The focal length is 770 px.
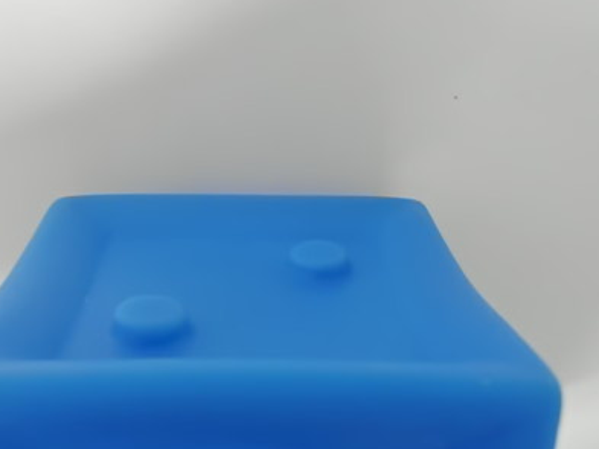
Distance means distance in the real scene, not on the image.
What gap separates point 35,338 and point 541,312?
0.271 ft

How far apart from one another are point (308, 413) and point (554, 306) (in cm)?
6.7

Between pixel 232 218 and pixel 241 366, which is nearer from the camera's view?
pixel 241 366

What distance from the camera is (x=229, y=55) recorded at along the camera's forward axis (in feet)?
0.367

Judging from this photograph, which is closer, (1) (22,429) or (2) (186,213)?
(1) (22,429)

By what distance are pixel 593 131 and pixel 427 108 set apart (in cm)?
2.5

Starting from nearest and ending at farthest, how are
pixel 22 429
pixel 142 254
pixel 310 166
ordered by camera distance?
pixel 22 429 < pixel 142 254 < pixel 310 166

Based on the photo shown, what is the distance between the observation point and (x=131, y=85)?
0.369 ft

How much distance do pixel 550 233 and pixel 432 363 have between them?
2.13 inches

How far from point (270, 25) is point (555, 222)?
0.176 ft

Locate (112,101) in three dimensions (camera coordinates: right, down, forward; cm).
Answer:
(-2.8, -1.8, 11.3)

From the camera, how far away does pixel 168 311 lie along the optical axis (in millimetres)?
82

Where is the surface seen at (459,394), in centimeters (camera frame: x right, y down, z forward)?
(1.5, 1.6, 7.6)

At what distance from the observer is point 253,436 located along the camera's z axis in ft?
0.242

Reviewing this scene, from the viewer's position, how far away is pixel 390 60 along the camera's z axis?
113 mm

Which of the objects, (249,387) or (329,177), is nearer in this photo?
(249,387)

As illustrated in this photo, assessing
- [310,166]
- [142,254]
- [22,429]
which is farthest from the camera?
[310,166]

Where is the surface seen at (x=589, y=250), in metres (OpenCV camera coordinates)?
(0.045, 0.004, 0.125)

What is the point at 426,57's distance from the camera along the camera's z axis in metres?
0.113

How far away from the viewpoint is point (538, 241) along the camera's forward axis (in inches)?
4.87

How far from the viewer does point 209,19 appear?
11.0cm

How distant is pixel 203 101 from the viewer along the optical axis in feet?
0.373
